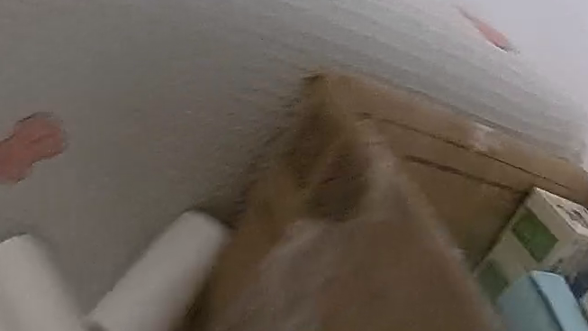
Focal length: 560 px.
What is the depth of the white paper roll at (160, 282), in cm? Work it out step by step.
Physical size ≈ 4.2 cm
Edge pixels: (136, 261), (189, 306)
Apparent size = √((189 - 136)² + (306 - 261)²) = 70 px
Depth = focal length × physical size / apparent size = 560 × 4.2 / 70 = 33.6 cm
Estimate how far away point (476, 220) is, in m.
0.36
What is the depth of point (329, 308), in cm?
22.3
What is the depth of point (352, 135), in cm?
21.8
